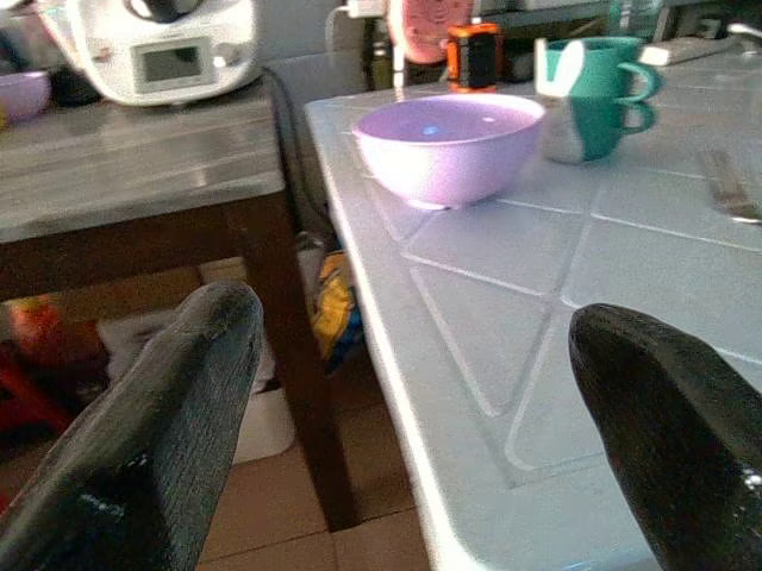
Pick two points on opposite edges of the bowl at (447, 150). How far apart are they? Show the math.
Real size ≈ 12.4 cm
Edges: (364, 161), (537, 140)
Size in pixels = sqrt((537 - 364)^2 + (161 - 140)^2) = 174 px
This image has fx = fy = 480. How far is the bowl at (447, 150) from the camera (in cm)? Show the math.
Depth = focal length * real size / size in pixels = 480 * 12.4 / 174 = 34.2 cm
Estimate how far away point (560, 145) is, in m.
0.418
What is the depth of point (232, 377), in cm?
8.4
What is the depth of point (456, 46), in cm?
69.7
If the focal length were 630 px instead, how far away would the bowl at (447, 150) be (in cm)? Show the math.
Depth = focal length * real size / size in pixels = 630 * 12.4 / 174 = 44.9 cm
